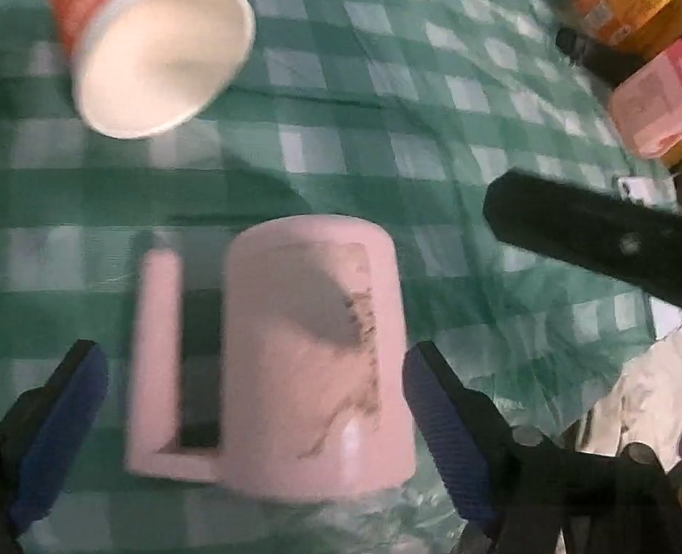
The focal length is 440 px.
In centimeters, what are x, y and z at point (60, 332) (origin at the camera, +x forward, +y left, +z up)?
(16.5, 12.0, -2.8)

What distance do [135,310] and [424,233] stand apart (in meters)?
0.163

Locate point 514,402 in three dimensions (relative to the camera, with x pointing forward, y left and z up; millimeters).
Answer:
(257, -111, -79)

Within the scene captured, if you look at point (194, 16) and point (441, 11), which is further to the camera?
point (441, 11)

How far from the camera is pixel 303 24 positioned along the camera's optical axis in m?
0.261

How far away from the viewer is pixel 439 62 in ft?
0.996

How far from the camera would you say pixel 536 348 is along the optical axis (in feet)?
0.897

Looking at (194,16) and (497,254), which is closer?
(194,16)

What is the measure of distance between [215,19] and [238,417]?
174 millimetres

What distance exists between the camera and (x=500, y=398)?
25.3 centimetres

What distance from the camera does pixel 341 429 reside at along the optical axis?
13.6cm

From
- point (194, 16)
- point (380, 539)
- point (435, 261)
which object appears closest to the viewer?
point (194, 16)

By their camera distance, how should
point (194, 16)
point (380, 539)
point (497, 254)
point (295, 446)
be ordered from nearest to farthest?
point (295, 446) → point (194, 16) → point (380, 539) → point (497, 254)

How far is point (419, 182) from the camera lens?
0.264 meters

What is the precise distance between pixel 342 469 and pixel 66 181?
0.175 metres

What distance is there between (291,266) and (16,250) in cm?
13.0

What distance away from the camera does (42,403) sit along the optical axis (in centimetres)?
7.8

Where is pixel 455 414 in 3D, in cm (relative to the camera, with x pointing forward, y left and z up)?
(9.1, -2.6, -3.0)

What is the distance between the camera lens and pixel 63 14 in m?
0.145

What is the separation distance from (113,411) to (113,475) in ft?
0.097

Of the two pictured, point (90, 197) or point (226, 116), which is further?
point (226, 116)

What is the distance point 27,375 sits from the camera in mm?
154

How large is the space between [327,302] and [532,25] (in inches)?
16.46
